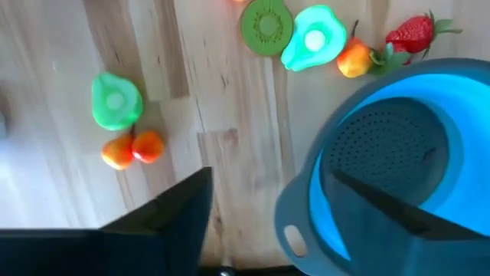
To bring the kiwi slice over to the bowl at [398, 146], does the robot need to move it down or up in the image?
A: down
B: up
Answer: A
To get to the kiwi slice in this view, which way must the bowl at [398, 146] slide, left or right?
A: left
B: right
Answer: A
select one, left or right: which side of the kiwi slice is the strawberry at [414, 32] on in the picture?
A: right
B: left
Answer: A
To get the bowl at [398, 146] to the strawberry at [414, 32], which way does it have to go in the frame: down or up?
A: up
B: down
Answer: A
